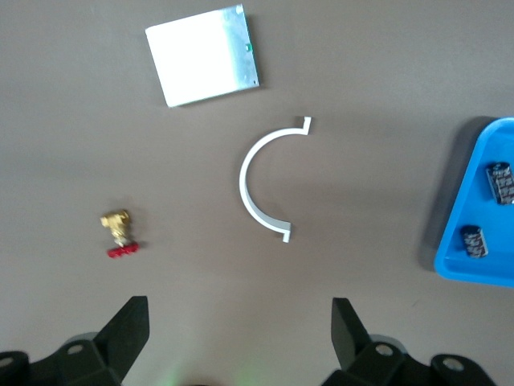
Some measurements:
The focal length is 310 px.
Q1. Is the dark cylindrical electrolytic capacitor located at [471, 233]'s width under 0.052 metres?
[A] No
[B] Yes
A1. B

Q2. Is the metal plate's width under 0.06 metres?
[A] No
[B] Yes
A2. A

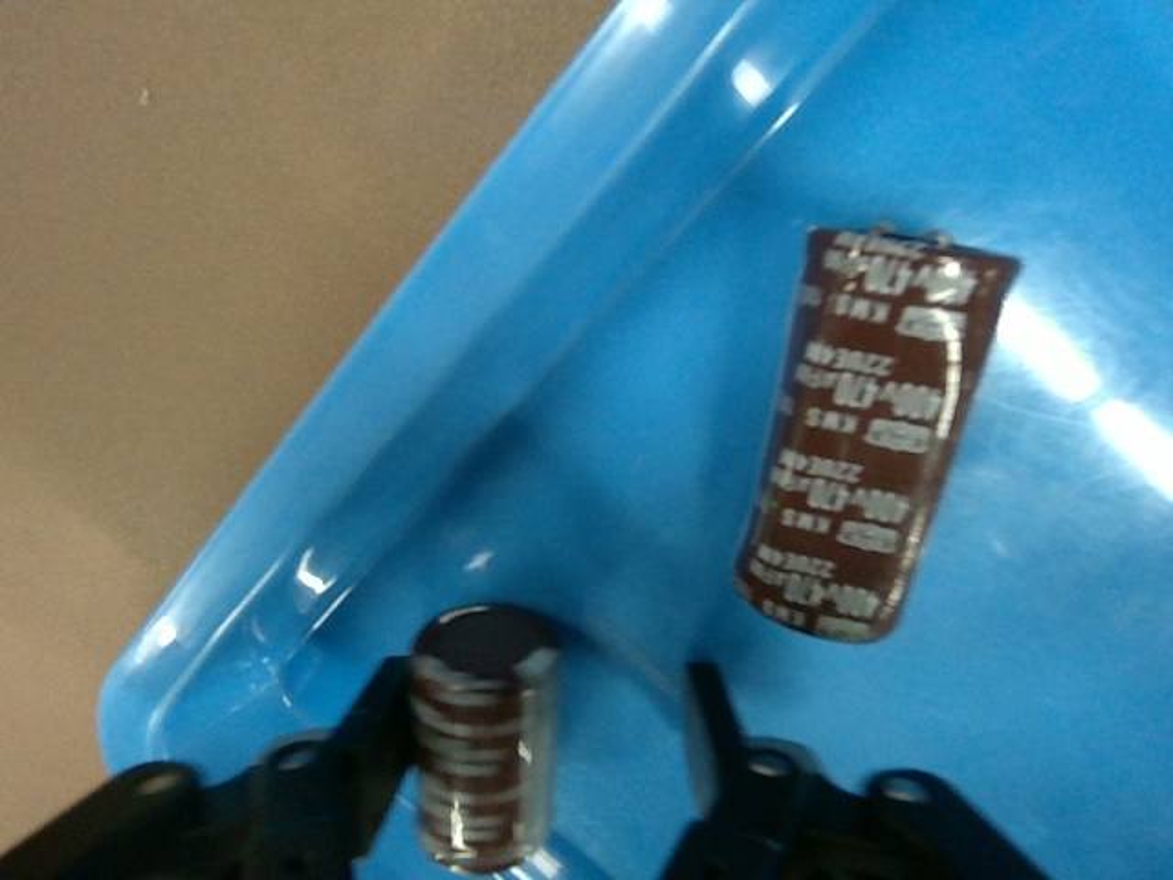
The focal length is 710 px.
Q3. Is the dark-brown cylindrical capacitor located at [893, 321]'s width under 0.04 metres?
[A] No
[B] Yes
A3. B

